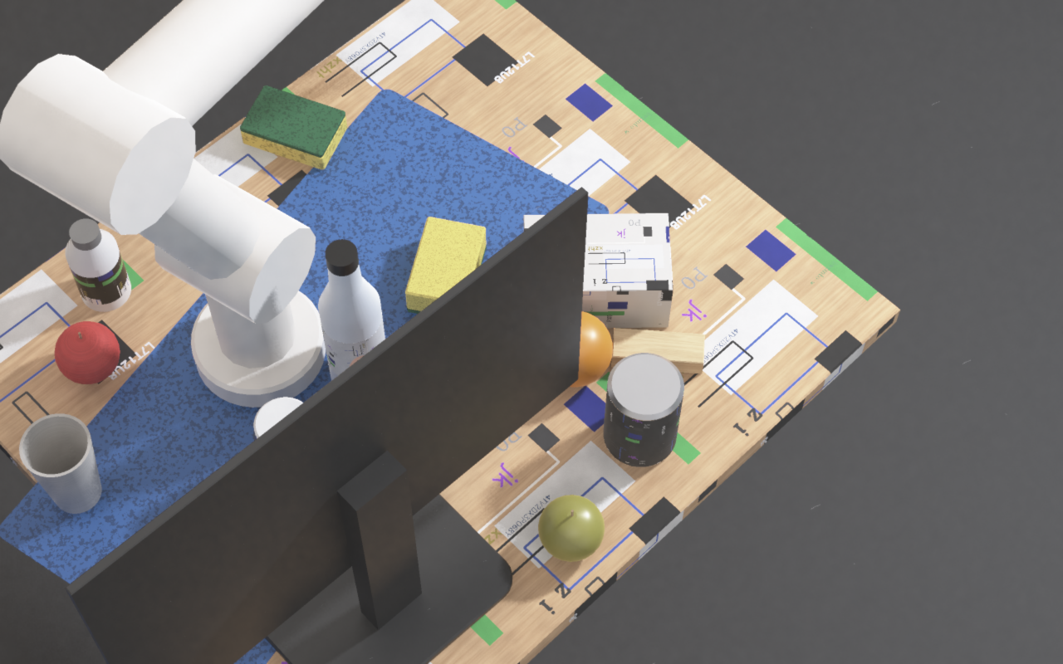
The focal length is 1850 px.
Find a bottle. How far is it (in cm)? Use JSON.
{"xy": [348, 309], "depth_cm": 175.5}
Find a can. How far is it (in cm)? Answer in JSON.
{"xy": [643, 409], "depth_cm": 176.5}
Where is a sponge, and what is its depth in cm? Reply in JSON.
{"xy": [443, 260], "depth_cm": 193.1}
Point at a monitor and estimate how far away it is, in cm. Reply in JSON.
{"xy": [357, 489], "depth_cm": 153.4}
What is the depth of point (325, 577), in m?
1.647
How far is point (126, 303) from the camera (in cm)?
194.9
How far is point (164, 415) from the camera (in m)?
1.882
